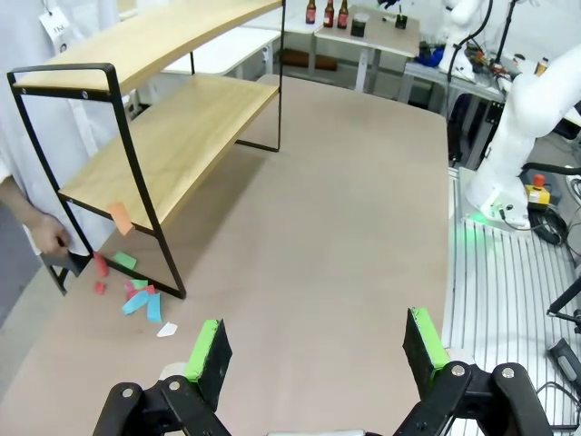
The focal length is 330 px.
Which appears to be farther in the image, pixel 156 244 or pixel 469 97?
pixel 469 97

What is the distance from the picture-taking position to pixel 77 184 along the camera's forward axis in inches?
16.02

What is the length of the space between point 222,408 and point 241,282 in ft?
0.65

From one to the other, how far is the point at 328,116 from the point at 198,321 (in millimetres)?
627

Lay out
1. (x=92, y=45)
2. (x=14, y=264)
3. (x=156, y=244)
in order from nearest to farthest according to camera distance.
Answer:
(x=92, y=45) → (x=156, y=244) → (x=14, y=264)

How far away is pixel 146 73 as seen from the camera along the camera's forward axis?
0.26 meters

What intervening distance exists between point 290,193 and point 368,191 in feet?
0.52

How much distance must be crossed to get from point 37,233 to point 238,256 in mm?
479

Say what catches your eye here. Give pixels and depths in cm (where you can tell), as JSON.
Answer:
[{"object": "dark dustpan", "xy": [64, 265]}, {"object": "orange scrap", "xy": [121, 219], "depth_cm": 37.0}]

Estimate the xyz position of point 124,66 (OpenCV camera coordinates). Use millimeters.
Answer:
(-159, -147, 256)

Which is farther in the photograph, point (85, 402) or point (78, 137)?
point (78, 137)

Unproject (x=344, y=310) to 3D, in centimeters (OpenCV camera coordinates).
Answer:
(7.5, 13.0, 48.4)

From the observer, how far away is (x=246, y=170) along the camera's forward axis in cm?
68.5

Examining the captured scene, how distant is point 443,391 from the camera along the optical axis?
8.1cm

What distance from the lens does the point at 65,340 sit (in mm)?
408

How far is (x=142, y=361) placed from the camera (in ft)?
1.33

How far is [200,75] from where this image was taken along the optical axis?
2.096 ft

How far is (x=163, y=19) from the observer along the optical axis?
37.3 cm
